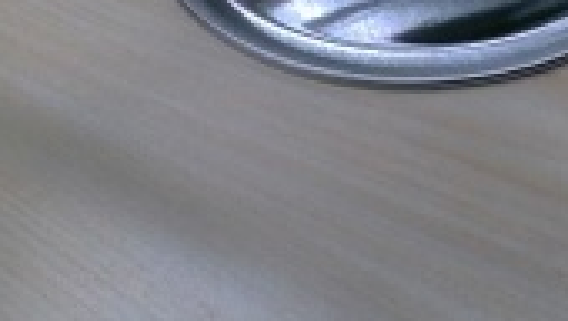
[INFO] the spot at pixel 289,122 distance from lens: 16.4 centimeters
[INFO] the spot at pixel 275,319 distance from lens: 13.9 centimeters
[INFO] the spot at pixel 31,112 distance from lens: 17.4 centimeters
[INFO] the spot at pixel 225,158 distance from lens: 16.1 centimeters
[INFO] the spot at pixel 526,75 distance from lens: 16.4 centimeters
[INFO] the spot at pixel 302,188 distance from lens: 15.4 centimeters
